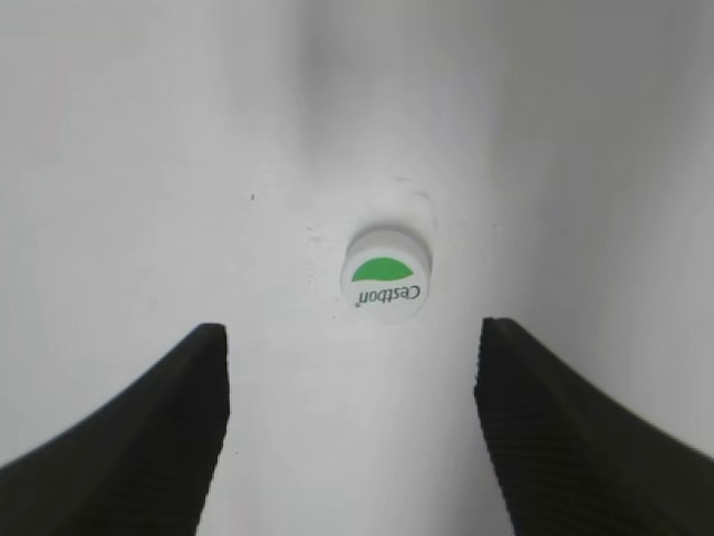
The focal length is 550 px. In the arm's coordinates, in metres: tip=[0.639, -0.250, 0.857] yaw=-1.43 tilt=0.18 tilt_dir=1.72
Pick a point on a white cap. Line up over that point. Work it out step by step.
White cap: pixel (387, 262)
Going straight down, the gripper lands at: (386, 241)
Error right in the image ≈ 0.001 m
Error up in the image ≈ -0.006 m
Image right, in the arm's axes = (cos(yaw), sin(yaw)) = (cos(-1.43), sin(-1.43)) = (0.140, -0.990)
Image up, in the arm's axes = (-sin(yaw), cos(yaw)) = (0.990, 0.140)
Move = error right × image right + error up × image up = 0.001 × (0.140, -0.990) + (-0.006) × (0.990, 0.140) = (-0.006, -0.002) m
Target = tip + move = (0.639, -0.250) + (-0.006, -0.002) = (0.633, -0.252) m
Distance to move = √((-0.006)² + (-0.002)²) = 0.006 m
Lined up before the move (within 0.02 m)? 0.006 < 0.02, so yes
